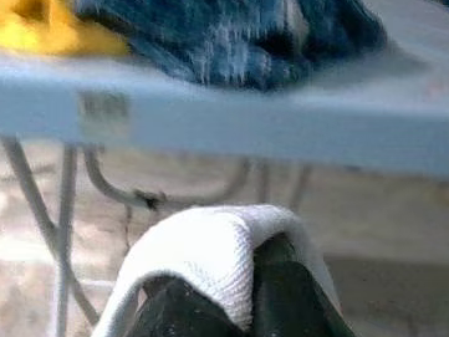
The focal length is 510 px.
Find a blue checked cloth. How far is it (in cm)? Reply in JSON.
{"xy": [224, 14], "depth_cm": 35.7}
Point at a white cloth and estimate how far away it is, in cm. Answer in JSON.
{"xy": [202, 246], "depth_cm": 7.5}
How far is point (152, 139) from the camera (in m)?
0.343
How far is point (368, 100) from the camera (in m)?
0.323
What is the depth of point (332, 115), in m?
0.325
